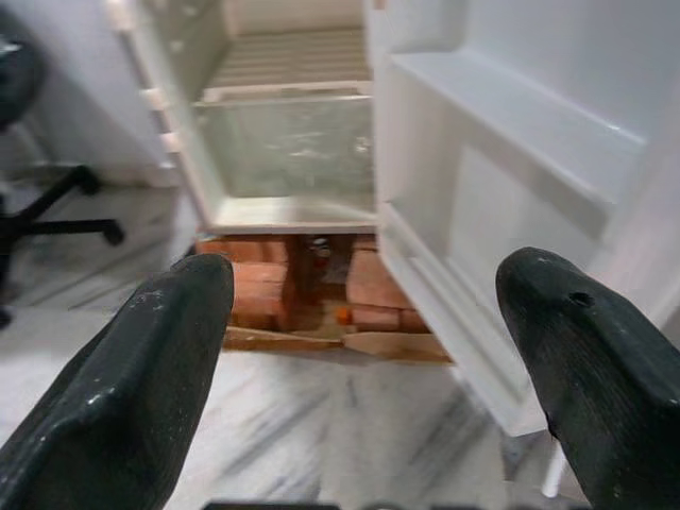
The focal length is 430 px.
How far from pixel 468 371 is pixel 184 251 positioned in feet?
2.79

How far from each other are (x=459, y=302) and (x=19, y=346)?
1.00 metres

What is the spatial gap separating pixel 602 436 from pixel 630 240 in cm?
23.1

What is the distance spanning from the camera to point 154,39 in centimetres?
63.1

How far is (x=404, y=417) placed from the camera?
81.0 cm

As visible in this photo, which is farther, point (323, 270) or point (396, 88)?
point (323, 270)

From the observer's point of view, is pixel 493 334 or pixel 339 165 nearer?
pixel 493 334

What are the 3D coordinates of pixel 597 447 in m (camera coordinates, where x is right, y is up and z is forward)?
(0.040, -0.030, 0.068)

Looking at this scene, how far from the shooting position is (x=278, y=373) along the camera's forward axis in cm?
88.4

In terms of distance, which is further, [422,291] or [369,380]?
[369,380]

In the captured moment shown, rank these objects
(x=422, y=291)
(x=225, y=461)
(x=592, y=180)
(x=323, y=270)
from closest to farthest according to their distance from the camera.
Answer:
(x=592, y=180) < (x=422, y=291) < (x=225, y=461) < (x=323, y=270)

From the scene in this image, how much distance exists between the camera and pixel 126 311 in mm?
69

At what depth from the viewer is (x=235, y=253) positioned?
914 mm

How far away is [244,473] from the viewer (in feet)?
2.51

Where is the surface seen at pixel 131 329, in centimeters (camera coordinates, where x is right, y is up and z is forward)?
(-3.2, -1.1, 6.4)

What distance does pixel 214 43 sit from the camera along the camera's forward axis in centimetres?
82.1

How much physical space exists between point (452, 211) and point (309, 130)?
33.6cm

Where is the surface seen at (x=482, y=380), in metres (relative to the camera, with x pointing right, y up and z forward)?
(0.165, -0.150, 0.512)

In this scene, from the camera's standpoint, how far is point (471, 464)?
74.4 cm

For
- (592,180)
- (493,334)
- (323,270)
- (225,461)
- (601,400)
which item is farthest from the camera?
(323,270)

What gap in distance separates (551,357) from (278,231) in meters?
0.79

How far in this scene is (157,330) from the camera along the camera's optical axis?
6.4cm

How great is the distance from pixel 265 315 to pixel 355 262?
0.749 feet
